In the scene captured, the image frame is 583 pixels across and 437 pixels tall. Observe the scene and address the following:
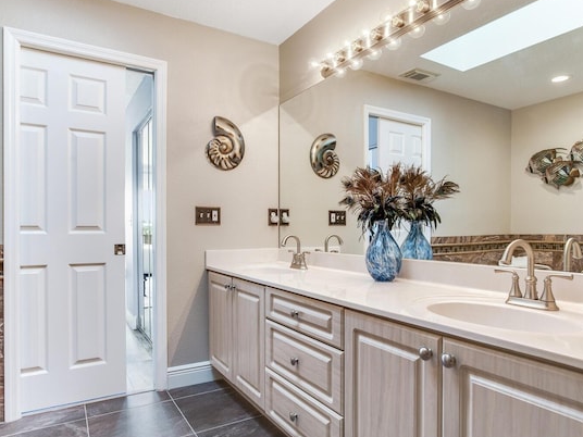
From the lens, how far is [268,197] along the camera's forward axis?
113 inches

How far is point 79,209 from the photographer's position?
2.32 metres

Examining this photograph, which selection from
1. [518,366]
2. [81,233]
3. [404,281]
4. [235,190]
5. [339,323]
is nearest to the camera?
[518,366]

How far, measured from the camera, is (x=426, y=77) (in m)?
1.84

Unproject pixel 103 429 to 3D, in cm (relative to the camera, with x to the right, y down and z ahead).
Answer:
(-96, 108, 203)

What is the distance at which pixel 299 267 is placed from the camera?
8.09 ft

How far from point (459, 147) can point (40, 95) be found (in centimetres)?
226

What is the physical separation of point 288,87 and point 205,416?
219 centimetres

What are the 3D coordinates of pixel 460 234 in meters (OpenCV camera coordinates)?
(0.75, 0.07, 1.72)

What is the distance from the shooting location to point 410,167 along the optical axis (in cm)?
190

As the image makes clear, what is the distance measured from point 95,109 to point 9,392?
1.64 meters

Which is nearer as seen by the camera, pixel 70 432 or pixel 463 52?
pixel 463 52

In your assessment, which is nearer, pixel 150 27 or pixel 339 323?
pixel 339 323

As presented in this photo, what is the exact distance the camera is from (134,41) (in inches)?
95.1

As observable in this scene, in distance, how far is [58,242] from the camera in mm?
2260

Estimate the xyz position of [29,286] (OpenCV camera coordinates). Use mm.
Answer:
(-1457, 377, 2186)

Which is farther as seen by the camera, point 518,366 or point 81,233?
point 81,233

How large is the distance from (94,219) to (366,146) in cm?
167

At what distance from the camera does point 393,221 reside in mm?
1890

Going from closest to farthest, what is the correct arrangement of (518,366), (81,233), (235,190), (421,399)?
(518,366) < (421,399) < (81,233) < (235,190)

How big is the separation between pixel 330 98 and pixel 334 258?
3.35ft

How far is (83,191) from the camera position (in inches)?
91.5

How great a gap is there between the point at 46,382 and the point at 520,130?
2.71m
